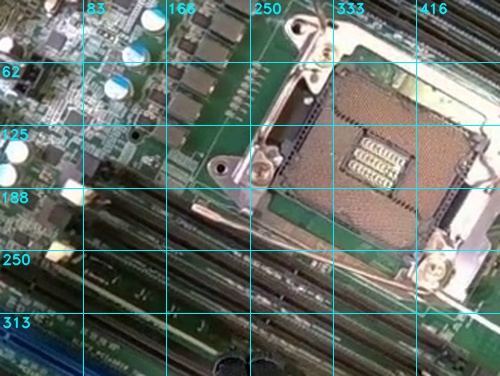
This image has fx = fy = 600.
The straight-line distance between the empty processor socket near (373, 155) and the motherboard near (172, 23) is 3 inches.
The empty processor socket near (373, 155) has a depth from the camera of 8 inches.
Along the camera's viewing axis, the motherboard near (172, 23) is 8 inches out.
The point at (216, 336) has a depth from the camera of 8 inches.
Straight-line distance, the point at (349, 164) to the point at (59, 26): 4 inches.
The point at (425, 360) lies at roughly 9 inches from the camera.
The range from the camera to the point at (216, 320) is 8 inches.
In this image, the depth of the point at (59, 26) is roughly 8 inches.
